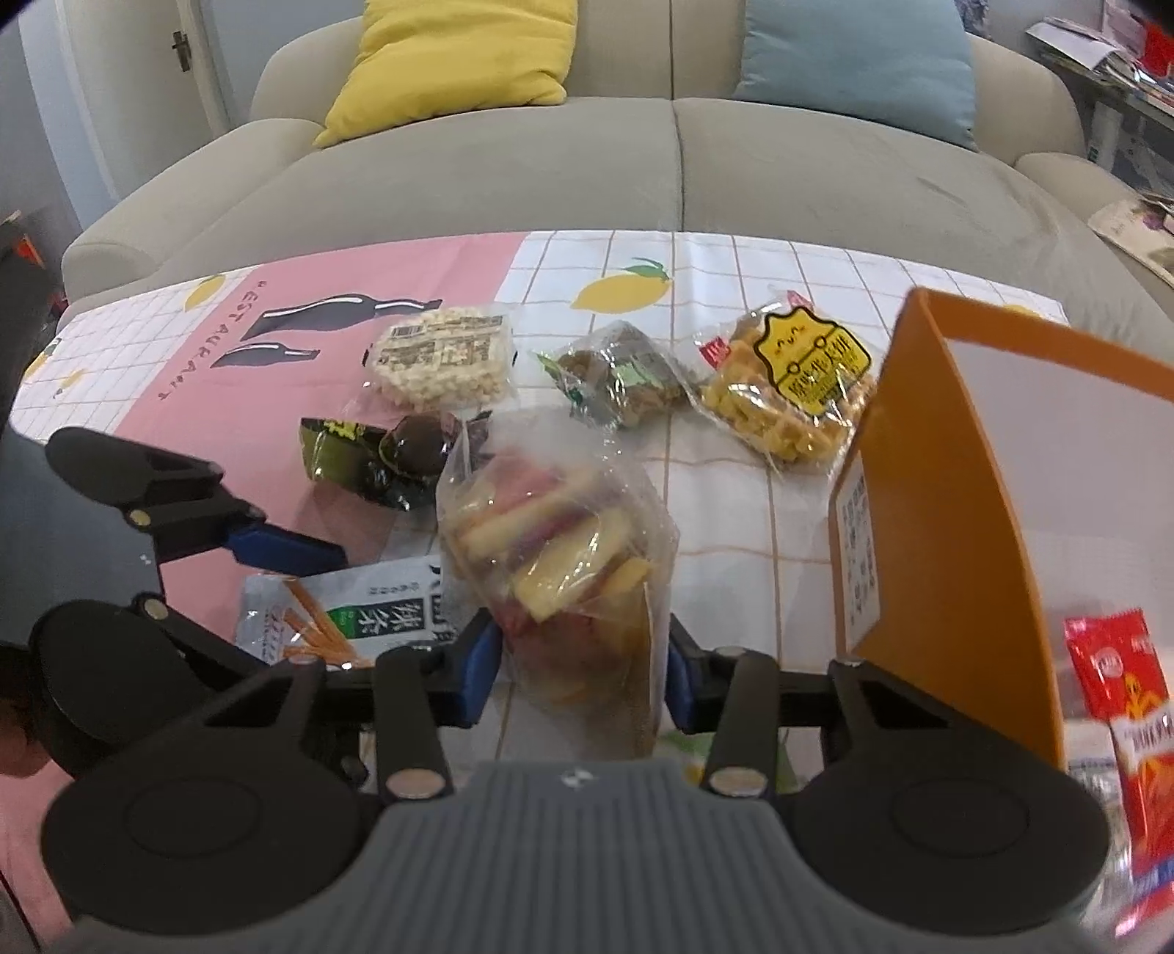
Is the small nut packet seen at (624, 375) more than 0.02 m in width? Yes
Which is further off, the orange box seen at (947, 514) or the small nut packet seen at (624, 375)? The small nut packet
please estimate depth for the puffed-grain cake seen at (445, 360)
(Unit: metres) 0.272 m
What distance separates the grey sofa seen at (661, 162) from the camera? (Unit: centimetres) 53.1 cm
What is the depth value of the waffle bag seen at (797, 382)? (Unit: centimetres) 23.4 cm
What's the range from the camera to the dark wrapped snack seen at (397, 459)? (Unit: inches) 8.7 in
